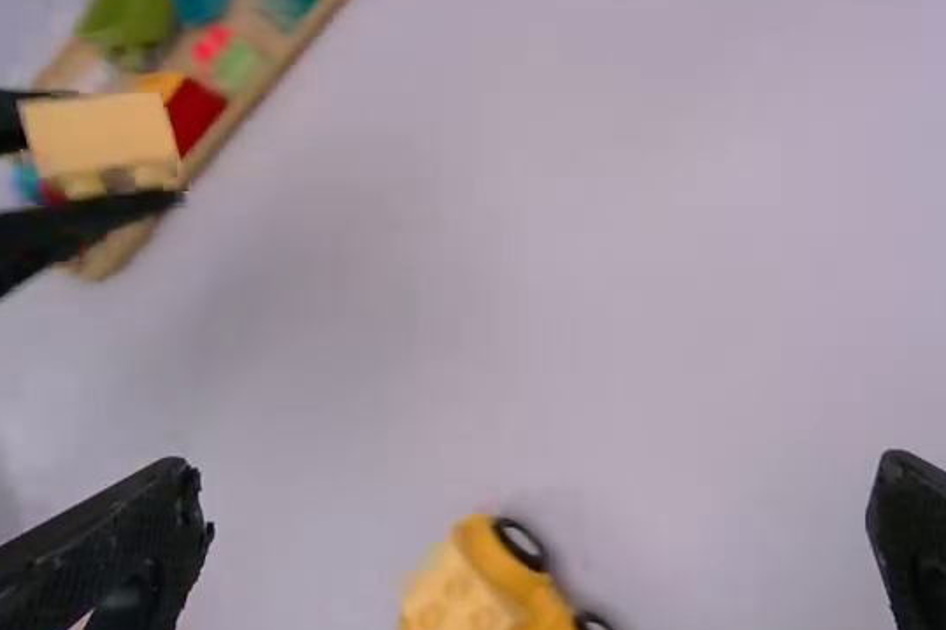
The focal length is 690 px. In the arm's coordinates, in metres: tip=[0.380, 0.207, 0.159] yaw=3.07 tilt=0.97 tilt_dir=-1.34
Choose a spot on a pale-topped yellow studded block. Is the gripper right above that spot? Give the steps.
Pale-topped yellow studded block: at (455, 615)
Going straight down, the gripper lands at: (751, 542)
Error right in the image ≈ -0.104 m
Error up in the image ≈ -0.023 m
Image right, in the arm's axes = (cos(yaw), sin(yaw)) = (cos(3.07), sin(3.07)) = (-0.997, 0.072)
Image up, in the arm's axes = (-sin(yaw), cos(yaw)) = (-0.072, -0.997)
Move = error right * image right + error up * image up = -0.104 * (-0.997, 0.072) + (-0.023) * (-0.072, -0.997) = (0.105, 0.015) m
New position = tip + move = (0.380, 0.207) + (0.105, 0.015) = (0.485, 0.222) m
Distance to move = sqrt(0.105^2 + 0.015^2) = 0.106 m
Lined up (within 0.02 m)? 0.106 >= 0.02, so no
